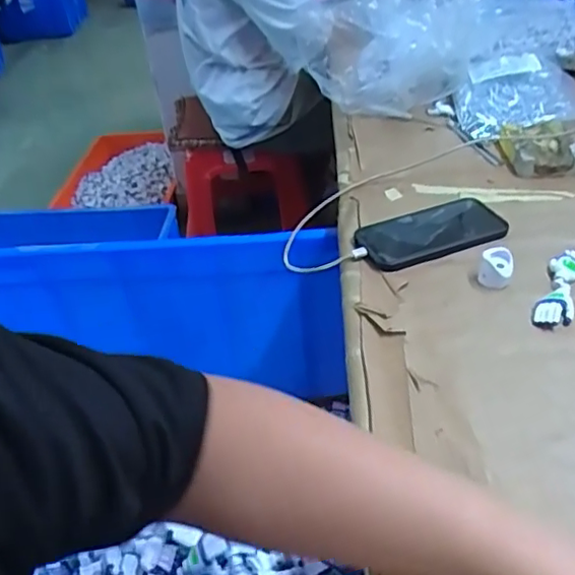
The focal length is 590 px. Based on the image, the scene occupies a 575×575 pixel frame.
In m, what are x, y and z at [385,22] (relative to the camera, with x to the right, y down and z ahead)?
(0.141, -0.380, 0.843)

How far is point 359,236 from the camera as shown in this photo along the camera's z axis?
66.9cm

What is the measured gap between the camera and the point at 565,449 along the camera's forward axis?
1.444ft

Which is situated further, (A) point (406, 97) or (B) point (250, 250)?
(A) point (406, 97)

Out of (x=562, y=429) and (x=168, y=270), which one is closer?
(x=562, y=429)

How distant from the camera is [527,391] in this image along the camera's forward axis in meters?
0.488

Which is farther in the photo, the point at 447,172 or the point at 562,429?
the point at 447,172

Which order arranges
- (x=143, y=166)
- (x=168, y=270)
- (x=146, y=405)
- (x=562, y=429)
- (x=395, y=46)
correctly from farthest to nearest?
(x=143, y=166)
(x=395, y=46)
(x=168, y=270)
(x=562, y=429)
(x=146, y=405)

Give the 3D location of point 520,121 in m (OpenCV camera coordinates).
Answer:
(0.332, -0.237, 0.837)

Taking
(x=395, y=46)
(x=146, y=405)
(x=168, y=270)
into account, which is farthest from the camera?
(x=395, y=46)

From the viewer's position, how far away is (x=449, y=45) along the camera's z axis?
2.479 feet

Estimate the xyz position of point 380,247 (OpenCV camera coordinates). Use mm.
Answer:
(101, -44, 639)

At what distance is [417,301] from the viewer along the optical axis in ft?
1.936

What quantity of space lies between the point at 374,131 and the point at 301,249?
0.265 metres

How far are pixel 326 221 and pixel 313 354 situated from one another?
213mm

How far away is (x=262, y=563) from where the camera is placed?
1.823ft

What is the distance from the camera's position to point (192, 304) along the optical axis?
863 millimetres

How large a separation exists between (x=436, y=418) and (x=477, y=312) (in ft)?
0.455

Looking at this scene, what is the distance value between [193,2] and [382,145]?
669 millimetres

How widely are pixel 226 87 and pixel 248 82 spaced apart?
0.053 meters

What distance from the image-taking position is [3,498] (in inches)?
8.96

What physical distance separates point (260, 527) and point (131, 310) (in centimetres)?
57.2

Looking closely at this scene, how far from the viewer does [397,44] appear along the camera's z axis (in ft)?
2.944
